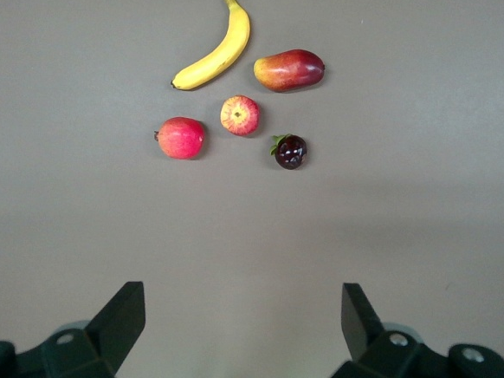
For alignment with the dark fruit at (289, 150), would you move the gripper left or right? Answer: right
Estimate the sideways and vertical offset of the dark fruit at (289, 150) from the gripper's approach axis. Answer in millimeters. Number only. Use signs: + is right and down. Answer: [54, -65]
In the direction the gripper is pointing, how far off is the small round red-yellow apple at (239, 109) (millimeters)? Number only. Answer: 421
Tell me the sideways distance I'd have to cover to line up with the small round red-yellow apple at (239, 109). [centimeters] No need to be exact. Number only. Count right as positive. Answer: -3
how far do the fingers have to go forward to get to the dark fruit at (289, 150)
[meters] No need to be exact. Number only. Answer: 0.43
